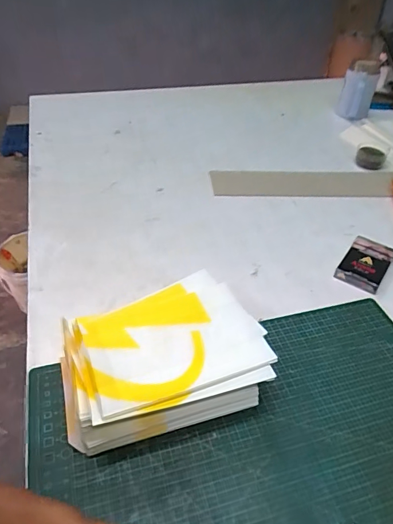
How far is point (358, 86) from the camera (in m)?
0.907
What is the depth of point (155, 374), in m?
0.404
